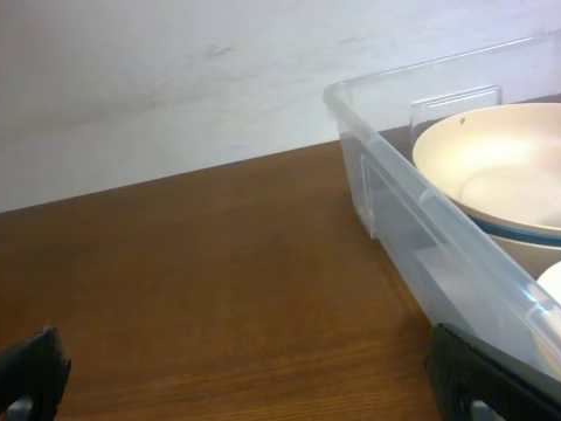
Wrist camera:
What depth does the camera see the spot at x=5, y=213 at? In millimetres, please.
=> roughly 635 millimetres
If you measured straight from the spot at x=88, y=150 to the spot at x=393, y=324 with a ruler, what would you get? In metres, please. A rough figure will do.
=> roughly 0.54 metres
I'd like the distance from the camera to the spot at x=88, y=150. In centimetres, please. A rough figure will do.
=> roughly 60 centimetres
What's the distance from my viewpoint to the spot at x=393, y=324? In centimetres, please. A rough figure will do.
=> roughly 30 centimetres
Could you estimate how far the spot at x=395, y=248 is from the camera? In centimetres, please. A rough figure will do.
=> roughly 34 centimetres
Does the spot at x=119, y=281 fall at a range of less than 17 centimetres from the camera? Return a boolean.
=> false
